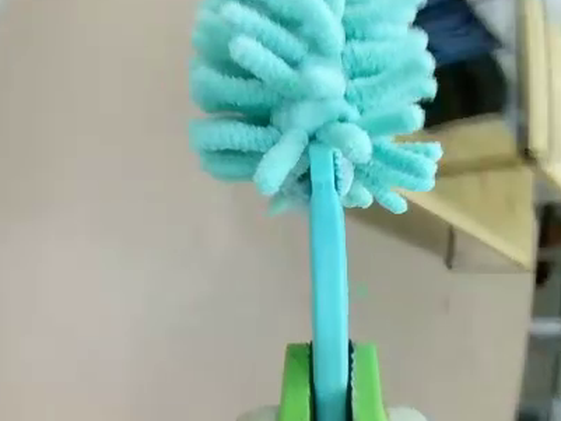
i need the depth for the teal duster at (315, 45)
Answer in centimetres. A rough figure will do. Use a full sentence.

Measured from the camera, the teal duster at (315, 45) is 15 cm away.

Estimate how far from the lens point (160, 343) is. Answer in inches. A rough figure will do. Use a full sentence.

The z-distance from the camera to point (160, 343) is 21 in.

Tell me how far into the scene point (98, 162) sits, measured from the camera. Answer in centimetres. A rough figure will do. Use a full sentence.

The distance from the camera to point (98, 162) is 51 cm.

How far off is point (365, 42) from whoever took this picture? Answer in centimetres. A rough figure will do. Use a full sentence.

Point (365, 42) appears at a camera distance of 15 cm.

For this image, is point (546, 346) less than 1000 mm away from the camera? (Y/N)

N

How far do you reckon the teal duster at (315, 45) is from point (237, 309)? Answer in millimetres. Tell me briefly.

Straight-line distance, the teal duster at (315, 45) to point (237, 309): 493 mm.

